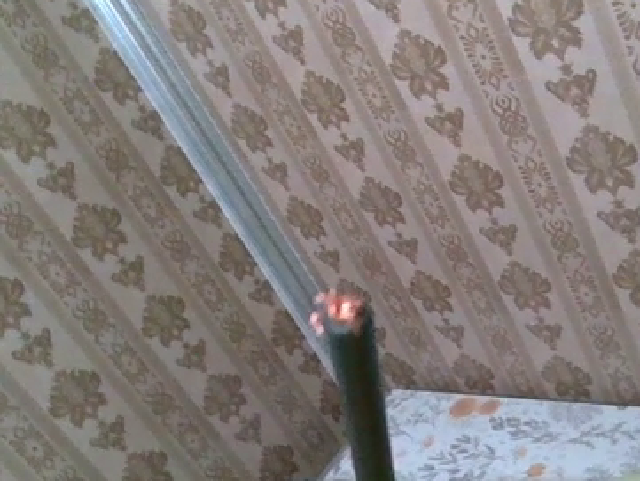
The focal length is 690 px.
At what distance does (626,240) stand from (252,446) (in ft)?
1.882

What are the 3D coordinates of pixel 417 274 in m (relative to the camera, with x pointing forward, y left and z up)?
(0.859, -0.122, -0.042)

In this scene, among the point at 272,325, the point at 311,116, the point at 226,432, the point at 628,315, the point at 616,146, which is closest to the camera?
the point at 616,146

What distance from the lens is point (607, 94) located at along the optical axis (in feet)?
1.867

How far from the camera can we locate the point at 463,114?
67.5 cm

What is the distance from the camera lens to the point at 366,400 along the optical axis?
0.059 m

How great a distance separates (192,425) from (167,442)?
0.039 metres

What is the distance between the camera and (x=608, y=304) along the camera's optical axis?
695mm

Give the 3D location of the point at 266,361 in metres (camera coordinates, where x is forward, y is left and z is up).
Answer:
(0.982, 0.074, -0.171)

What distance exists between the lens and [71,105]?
2.776ft

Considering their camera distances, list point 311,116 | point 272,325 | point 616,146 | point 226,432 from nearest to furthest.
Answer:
point 616,146, point 311,116, point 226,432, point 272,325

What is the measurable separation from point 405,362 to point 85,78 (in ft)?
1.828

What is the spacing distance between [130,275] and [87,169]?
134 millimetres

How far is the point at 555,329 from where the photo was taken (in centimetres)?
76.4

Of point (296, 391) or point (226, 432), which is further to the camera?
point (296, 391)

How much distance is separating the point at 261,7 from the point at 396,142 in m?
0.200

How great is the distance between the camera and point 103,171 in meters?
0.862

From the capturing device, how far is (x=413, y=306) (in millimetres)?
899

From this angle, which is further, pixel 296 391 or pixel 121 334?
pixel 296 391

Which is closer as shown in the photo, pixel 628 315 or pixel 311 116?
pixel 628 315

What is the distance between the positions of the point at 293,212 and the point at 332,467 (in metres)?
0.369

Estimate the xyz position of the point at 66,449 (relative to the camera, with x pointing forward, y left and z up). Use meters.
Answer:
(0.798, 0.288, -0.239)

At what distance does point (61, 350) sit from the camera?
0.807 m
